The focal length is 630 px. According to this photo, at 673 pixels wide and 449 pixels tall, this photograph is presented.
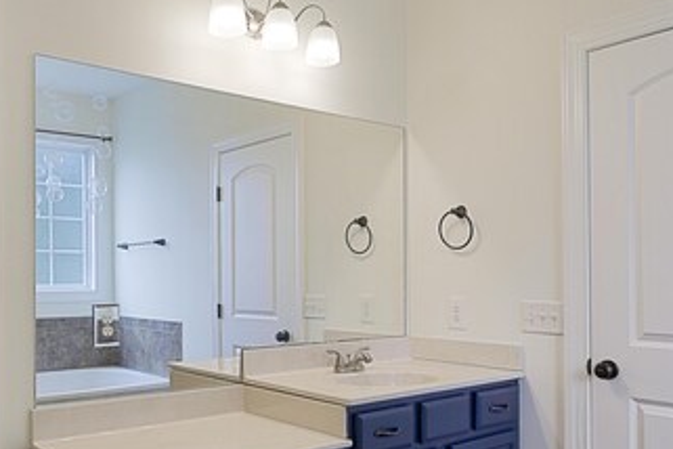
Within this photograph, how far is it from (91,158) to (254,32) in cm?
85

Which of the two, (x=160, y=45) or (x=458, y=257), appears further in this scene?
(x=458, y=257)

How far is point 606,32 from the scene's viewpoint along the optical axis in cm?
252

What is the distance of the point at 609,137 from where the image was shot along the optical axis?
2492 mm

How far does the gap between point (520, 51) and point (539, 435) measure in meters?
1.54

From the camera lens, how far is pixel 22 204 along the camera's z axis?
6.00 feet

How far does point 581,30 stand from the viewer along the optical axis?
2593mm

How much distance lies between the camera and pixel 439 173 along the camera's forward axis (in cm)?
300

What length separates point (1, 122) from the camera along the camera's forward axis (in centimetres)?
181

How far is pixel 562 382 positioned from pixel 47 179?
2025mm

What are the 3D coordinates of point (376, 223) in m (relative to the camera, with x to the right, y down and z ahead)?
(0.17, 0.00, 3.00)

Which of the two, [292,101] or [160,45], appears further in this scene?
[292,101]

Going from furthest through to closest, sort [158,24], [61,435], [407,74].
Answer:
1. [407,74]
2. [158,24]
3. [61,435]

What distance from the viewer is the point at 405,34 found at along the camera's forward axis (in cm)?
318

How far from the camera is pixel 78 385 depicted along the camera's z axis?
191cm

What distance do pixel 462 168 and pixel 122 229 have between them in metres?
1.52

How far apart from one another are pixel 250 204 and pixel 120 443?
3.58ft

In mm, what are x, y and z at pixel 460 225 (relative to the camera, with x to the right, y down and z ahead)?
(522, 15, 2899)

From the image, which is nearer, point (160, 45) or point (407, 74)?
point (160, 45)

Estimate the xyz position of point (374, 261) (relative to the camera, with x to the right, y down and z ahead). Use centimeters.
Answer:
(16, 18, 296)

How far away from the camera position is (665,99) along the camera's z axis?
7.82 ft

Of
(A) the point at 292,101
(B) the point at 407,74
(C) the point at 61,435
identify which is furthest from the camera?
(B) the point at 407,74

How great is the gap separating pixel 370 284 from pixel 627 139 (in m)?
1.14
